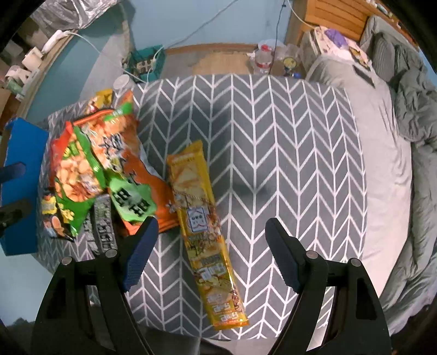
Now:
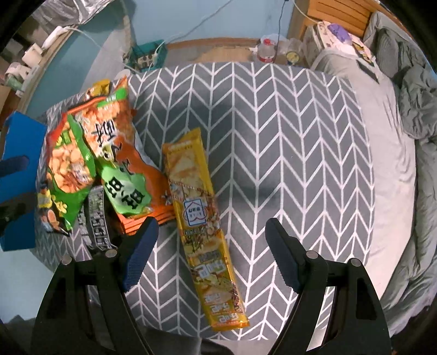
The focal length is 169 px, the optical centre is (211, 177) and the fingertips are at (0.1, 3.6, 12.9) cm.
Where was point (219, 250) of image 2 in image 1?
[220, 254]
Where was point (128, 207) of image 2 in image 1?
[134, 215]
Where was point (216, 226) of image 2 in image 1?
[217, 232]
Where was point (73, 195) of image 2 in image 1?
[80, 203]
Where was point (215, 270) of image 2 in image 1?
[216, 273]
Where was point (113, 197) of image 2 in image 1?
[120, 206]
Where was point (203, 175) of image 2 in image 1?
[204, 185]
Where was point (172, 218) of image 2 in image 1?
[176, 225]
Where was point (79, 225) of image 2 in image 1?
[85, 231]
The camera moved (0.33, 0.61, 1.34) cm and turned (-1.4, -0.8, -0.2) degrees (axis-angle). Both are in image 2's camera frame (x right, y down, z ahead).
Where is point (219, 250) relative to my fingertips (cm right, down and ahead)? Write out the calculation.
Match in image 1: (220, 254)
Lens distortion: small
Corrected for the turn = (220, 254) rotated by (1.4, 0.8, 0.2) degrees = (222, 249)
Shift in x = 222 - 219 = 3 px, too small to triangulate
Depth by eye: about 14.0 cm
Right of the camera: about 0.8 cm
Down from the camera: about 6.5 cm
From the fingertips = (right, down, depth) - fingertips = (0.8, 6.5, 14.0) - (0.1, 3.6, 12.9) = (0.7, 2.9, 1.1) cm
Between the fingers? no
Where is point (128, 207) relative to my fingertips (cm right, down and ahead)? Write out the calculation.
Match in image 1: (134, 215)
Lens distortion: too large to triangulate
Depth by eye: about 15.0 cm
Right of the camera: about -8.1 cm
Down from the camera: about 2.9 cm
From the fingertips = (right, down, depth) - fingertips = (-8.1, 2.9, 15.0) - (0.1, 3.6, 12.9) = (-8.2, -0.7, 2.1) cm
Between the fingers? no
